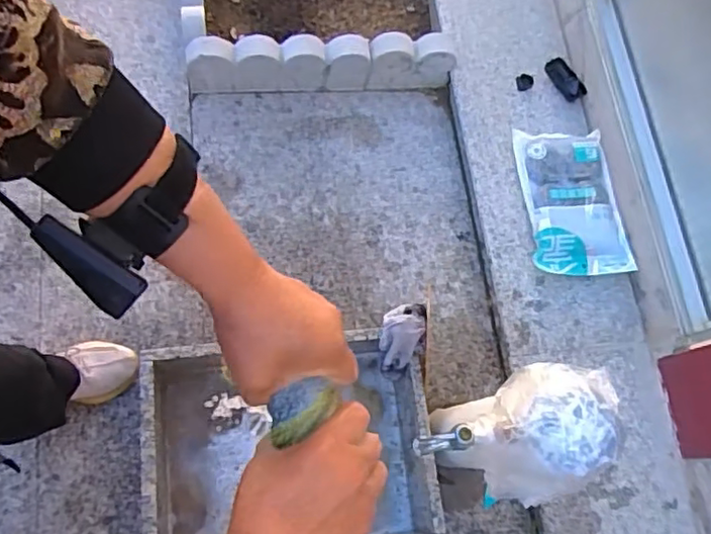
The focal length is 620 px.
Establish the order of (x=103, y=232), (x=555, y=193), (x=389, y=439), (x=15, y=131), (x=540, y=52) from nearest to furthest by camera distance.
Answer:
(x=15, y=131) → (x=103, y=232) → (x=389, y=439) → (x=555, y=193) → (x=540, y=52)

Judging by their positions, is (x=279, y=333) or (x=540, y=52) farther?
(x=540, y=52)

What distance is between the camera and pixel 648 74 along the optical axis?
4.266 feet

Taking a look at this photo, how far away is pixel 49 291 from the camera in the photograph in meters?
1.17

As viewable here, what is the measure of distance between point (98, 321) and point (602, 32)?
1.21 m

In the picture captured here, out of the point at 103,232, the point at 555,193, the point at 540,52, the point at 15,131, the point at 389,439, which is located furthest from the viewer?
the point at 540,52

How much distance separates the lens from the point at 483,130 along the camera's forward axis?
1366 mm

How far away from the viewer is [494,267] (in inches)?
50.34

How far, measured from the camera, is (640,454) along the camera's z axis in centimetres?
119.1

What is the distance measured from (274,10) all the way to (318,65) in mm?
258

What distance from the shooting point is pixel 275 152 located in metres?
1.35

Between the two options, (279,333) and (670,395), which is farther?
(670,395)

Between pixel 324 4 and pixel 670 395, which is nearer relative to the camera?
pixel 670 395

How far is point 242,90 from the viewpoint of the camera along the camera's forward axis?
4.440 ft

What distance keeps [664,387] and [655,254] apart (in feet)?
0.86

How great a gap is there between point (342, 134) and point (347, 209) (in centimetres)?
18.0

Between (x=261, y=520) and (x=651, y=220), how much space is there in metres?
1.12

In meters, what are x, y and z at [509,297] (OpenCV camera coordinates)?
(0.307, 0.061, 1.247)

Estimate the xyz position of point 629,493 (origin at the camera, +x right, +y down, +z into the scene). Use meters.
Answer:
(0.510, 0.420, 1.163)

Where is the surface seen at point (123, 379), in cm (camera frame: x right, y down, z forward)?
(-42.2, 20.5, 113.7)

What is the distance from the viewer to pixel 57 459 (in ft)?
3.57

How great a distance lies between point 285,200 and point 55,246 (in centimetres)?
97.2

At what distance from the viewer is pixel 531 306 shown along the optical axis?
1244 mm
